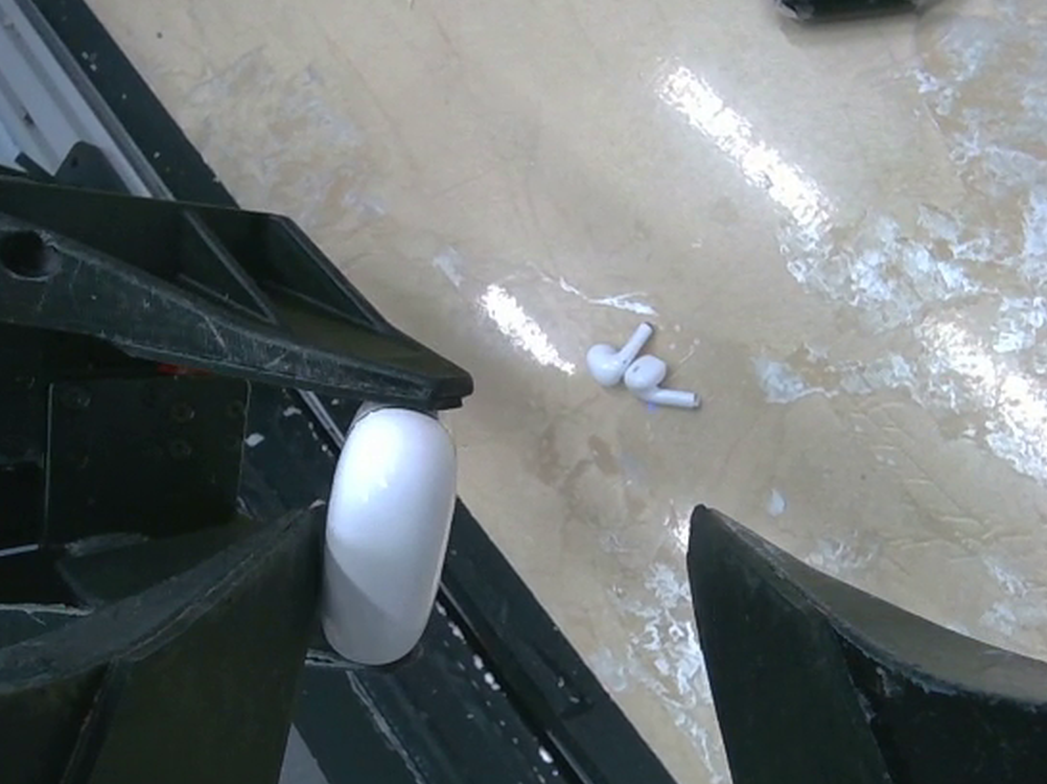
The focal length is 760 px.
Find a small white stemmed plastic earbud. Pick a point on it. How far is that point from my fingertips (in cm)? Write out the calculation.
Where the fingertips would meet: at (502, 524), depth ≈ 14.9 cm
Small white stemmed plastic earbud: at (645, 372), depth ≈ 30.6 cm
Ahead = object depth − fingertip depth = 30.6 − 14.9 = 15.7 cm
Right of the fingertips ≈ 5.6 cm
Down from the fingertips ≈ -4.2 cm
Straight-line distance = √(ahead² + right² + down²) = √(15.7² + 5.6² + (-4.2)²) = 17.2 cm
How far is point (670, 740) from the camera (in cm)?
31.2
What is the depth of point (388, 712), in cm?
36.5
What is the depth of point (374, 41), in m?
0.379
